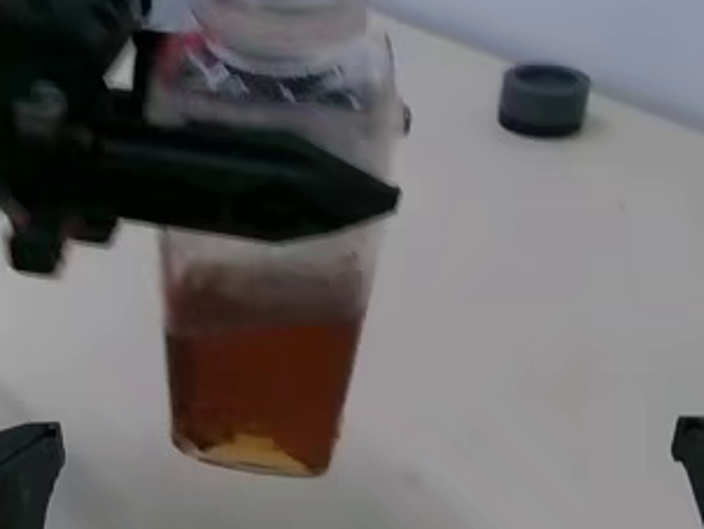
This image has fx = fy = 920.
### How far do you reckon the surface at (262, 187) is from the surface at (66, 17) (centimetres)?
Approximately 6.5cm

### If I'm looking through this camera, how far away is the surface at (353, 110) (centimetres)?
Approximately 21.9cm

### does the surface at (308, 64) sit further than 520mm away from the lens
No

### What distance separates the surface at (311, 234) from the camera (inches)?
Approximately 8.8in

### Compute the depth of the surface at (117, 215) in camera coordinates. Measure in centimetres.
Approximately 22.7cm

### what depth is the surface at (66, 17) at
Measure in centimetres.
Approximately 22.4cm

